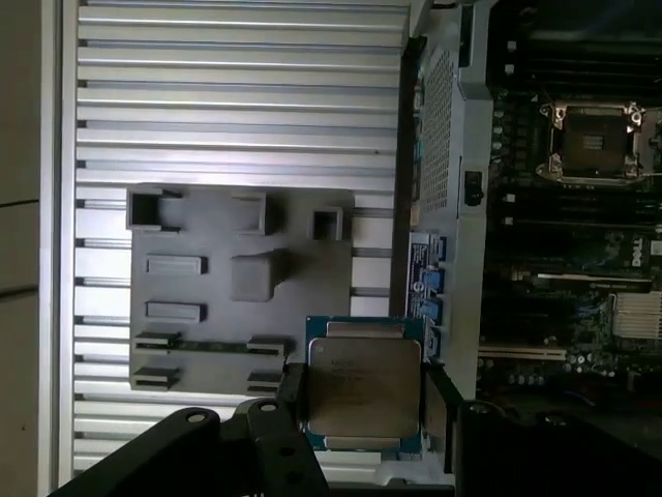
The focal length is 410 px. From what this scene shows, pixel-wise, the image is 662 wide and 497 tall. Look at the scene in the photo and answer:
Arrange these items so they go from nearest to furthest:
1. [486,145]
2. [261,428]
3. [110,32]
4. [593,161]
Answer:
1. [261,428]
2. [486,145]
3. [593,161]
4. [110,32]

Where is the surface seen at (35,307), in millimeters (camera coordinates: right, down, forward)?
(-920, 166, 1256)

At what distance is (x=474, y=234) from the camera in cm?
23.2

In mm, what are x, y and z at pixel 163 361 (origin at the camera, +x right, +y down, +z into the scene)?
(-168, 108, 407)

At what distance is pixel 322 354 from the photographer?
156mm

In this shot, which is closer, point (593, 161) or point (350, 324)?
point (350, 324)

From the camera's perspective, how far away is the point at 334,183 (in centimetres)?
40.4

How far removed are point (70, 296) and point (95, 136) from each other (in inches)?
6.48

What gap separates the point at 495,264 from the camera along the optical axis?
383 mm

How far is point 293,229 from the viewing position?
0.401 m

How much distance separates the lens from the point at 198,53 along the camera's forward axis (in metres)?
0.401

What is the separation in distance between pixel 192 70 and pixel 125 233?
17.5 centimetres

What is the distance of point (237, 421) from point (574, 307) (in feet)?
1.222

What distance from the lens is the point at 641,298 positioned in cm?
38.0

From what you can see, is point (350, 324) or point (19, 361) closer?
point (350, 324)

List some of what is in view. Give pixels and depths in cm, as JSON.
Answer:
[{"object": "cpu", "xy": [362, 382], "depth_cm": 15.6}]

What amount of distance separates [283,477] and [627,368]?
0.425 m

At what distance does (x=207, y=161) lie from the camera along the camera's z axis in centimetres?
40.6
